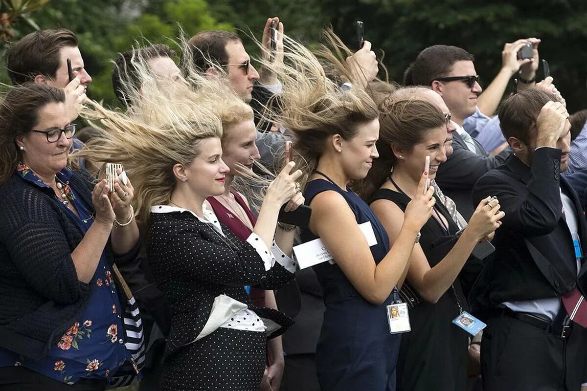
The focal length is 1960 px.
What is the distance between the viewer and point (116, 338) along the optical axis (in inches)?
311

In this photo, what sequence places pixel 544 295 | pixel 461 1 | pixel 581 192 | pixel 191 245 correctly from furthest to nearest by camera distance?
pixel 461 1 > pixel 581 192 > pixel 544 295 > pixel 191 245

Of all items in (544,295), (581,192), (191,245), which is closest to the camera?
(191,245)

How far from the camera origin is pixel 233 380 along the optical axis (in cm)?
763

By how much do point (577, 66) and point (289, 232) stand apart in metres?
22.2

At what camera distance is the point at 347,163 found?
860 cm

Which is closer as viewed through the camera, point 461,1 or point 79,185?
point 79,185

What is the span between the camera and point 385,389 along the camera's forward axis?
820cm

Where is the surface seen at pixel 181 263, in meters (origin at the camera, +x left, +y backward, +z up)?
(0.43, -7.58, -0.26)

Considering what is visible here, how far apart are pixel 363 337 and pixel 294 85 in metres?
1.40

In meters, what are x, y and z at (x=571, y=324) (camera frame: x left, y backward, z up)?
(-1.29, -9.15, -0.60)

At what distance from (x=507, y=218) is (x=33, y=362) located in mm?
2564

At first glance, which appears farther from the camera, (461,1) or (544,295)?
(461,1)

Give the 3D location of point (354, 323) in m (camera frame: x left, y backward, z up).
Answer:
(-0.26, -8.20, -0.54)

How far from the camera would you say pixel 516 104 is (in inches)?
374

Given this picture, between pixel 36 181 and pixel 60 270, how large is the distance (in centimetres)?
48

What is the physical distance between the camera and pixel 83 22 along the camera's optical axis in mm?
36281

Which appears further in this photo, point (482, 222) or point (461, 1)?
point (461, 1)

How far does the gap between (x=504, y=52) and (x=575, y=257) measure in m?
4.54

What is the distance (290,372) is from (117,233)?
180 centimetres

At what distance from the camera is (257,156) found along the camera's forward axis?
892 cm

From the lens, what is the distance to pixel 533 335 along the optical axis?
905cm

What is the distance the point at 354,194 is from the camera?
28.5 ft
